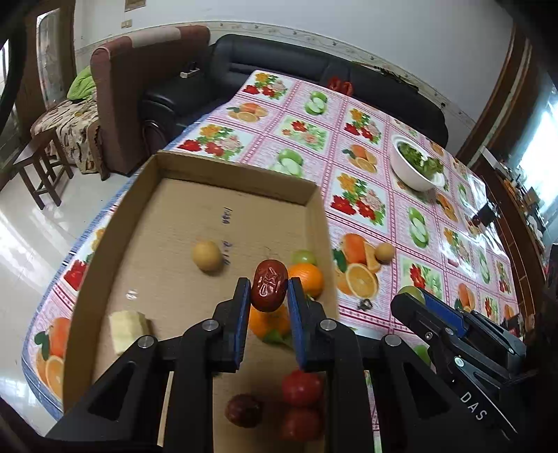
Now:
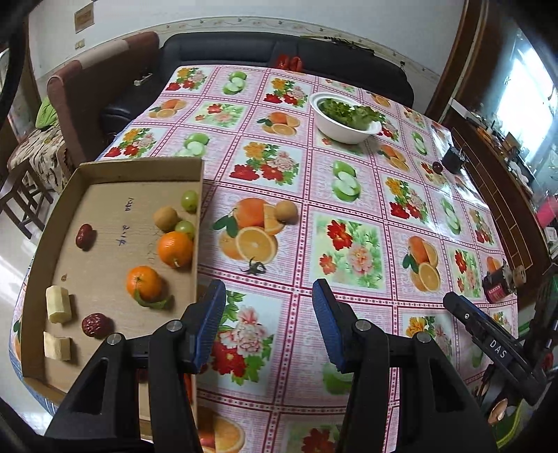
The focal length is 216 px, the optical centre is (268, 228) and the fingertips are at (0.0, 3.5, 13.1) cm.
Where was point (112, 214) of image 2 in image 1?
[203, 223]
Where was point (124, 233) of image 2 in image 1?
[226, 251]
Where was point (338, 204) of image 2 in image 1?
[415, 249]
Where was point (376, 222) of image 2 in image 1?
[438, 269]
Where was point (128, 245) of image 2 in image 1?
[232, 267]
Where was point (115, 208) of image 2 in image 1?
[206, 216]
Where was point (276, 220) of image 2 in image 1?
[375, 259]
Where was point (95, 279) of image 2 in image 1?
[184, 303]
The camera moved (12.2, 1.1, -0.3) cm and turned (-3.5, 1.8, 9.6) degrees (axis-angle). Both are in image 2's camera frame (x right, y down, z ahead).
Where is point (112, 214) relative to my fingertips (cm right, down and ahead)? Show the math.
Match in image 1: (203, 223)
Lens distortion: too large to triangulate
Estimated depth ≈ 22.0 cm
Right of the camera ≈ -19.7 cm
Down from the camera ≈ -1.8 cm
From the fingertips = (right, down, depth) − fingertips = (-19.7, -1.8, 22.0) − (0.0, 3.5, 13.1) = (-19.7, -5.3, 8.9) cm
Between the fingers? no
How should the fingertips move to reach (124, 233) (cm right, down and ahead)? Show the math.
Match in image 1: (226, 251)
Lens distortion: too large to triangulate
Estimated depth ≈ 21.1 cm
Right of the camera ≈ -16.8 cm
Down from the camera ≈ 0.5 cm
From the fingertips = (right, down, depth) − fingertips = (-16.8, 0.5, 21.1) − (0.0, 3.5, 13.1) = (-16.8, -3.0, 8.0) cm
Between the fingers? no
